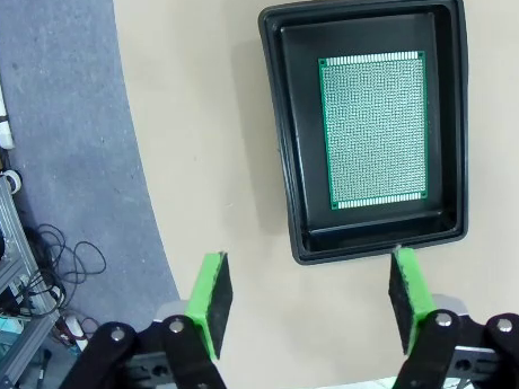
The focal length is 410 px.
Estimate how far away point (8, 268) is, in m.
1.044
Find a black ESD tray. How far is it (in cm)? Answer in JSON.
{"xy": [286, 151], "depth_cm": 27.5}
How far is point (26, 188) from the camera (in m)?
1.208
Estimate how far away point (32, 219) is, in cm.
124.5
